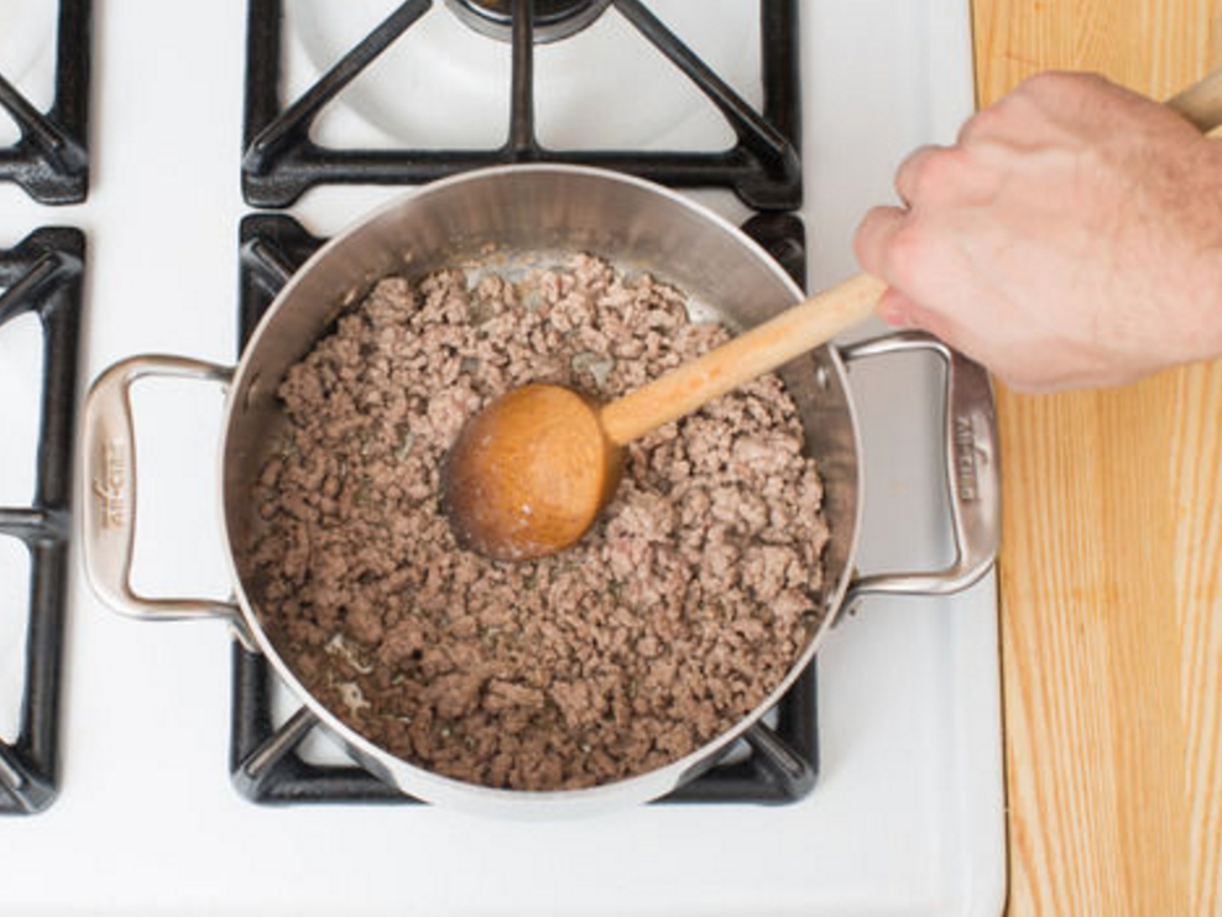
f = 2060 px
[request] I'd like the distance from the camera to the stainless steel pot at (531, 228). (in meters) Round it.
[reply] 0.90 m
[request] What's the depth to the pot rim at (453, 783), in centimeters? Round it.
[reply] 77 cm
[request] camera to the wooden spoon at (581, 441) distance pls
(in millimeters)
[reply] 830 mm
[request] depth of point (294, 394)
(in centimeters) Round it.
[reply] 88 cm
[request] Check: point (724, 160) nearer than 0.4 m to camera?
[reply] No
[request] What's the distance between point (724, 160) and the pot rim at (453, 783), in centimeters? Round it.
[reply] 29 cm
